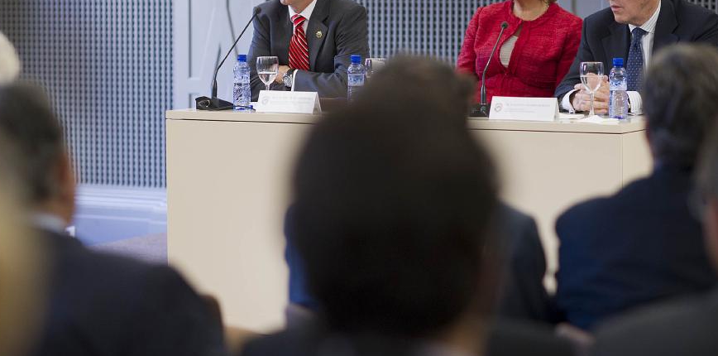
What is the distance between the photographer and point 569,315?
340 centimetres

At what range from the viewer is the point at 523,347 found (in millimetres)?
2269

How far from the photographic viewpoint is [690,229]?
10.3ft

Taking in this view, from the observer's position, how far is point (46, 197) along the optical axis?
250 centimetres

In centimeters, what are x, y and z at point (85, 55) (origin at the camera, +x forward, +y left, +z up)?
(1173, 166, 74)

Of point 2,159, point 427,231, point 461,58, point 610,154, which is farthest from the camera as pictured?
point 461,58

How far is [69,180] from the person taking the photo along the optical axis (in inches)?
102

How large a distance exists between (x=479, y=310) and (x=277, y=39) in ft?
21.9

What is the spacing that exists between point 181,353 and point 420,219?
1.01 meters

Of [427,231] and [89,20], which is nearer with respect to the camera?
[427,231]

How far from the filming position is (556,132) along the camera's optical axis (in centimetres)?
591

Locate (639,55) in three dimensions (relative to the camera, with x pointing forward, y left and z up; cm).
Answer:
(755, -110, 48)

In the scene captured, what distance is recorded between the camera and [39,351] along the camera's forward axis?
2.37m

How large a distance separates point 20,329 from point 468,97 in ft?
7.96

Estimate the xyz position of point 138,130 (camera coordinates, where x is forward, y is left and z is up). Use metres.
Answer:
(11.67, 1.33, 0.29)

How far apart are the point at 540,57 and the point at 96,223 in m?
4.45

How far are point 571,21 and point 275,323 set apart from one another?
6.87 feet

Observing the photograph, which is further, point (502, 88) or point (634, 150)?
point (502, 88)

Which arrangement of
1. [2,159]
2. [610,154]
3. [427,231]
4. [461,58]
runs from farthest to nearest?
[461,58]
[610,154]
[2,159]
[427,231]

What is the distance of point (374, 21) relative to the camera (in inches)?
423

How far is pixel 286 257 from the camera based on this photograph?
3689 millimetres

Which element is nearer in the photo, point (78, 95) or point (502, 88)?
point (502, 88)

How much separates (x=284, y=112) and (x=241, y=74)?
87 centimetres
